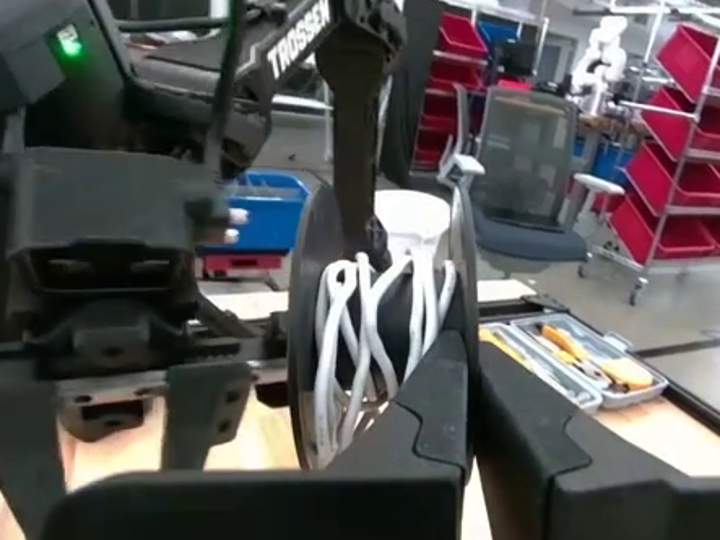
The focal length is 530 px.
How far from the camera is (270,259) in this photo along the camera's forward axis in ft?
7.113

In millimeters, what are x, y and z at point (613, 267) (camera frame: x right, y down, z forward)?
(1805, -18, 3561)

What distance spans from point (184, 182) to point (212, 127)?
0.083 m

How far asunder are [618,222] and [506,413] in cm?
354.7

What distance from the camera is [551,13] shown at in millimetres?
5087

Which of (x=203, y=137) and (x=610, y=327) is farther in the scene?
(x=610, y=327)

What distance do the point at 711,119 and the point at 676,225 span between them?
2.097 feet

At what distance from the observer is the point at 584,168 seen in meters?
3.268

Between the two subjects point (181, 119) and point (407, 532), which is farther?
point (181, 119)

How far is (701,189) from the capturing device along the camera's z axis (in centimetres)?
297.4

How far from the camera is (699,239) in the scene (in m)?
3.100

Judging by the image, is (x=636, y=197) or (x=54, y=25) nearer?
(x=54, y=25)

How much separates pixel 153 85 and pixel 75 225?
0.111 meters

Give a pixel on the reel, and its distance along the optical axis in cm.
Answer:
(376, 326), 12.0 cm

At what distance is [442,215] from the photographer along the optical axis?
1876 millimetres

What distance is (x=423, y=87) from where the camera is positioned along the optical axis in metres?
4.565

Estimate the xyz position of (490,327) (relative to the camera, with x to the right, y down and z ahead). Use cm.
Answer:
(18.9, 8.4, 74.7)

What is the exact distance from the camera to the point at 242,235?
2.066 metres
